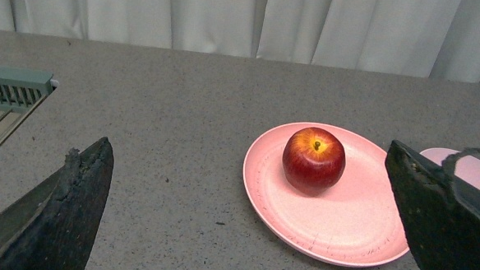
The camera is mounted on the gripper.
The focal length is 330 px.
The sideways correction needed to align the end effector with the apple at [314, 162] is 4.3 in right.
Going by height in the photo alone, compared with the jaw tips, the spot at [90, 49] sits higher.
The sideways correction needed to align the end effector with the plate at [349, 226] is 6.0 in right.
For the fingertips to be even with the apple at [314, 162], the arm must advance 8.8 in.
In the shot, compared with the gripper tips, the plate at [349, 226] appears lower.
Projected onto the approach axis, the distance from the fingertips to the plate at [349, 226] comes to 7.2 in.
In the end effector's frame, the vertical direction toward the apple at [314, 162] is down.
